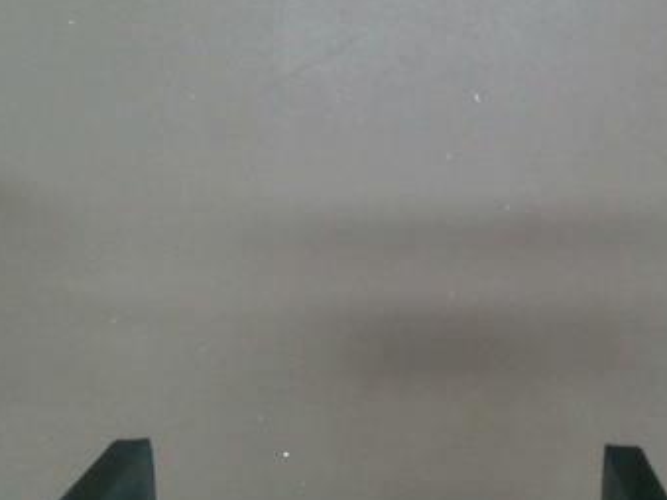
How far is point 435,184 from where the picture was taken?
I'd estimate 53.2 centimetres.

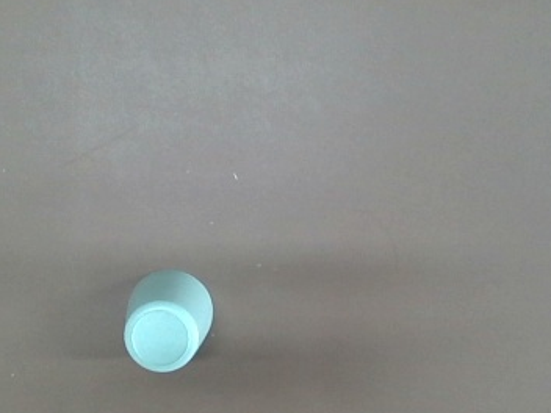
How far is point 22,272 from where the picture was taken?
I'd estimate 51.5 centimetres.

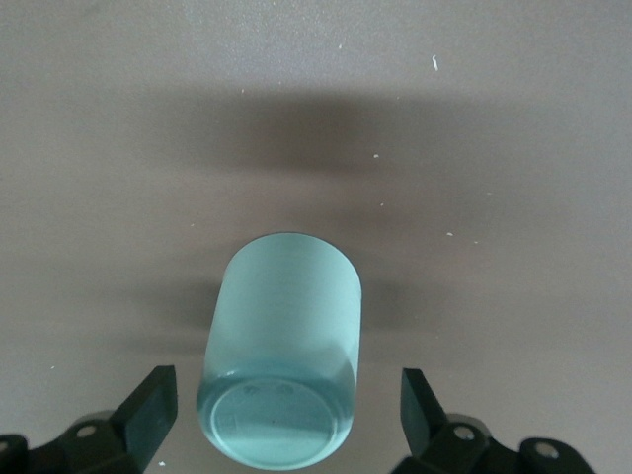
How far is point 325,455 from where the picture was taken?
I'd estimate 13.9 centimetres.

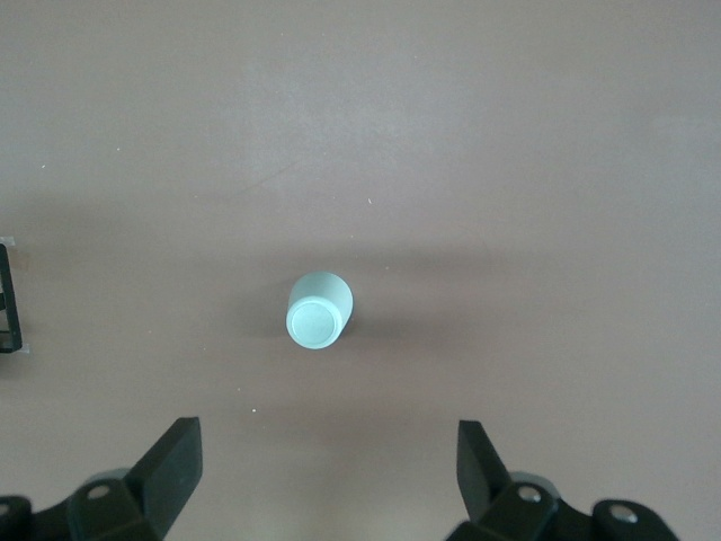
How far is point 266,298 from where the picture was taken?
I'd estimate 52.1 centimetres.

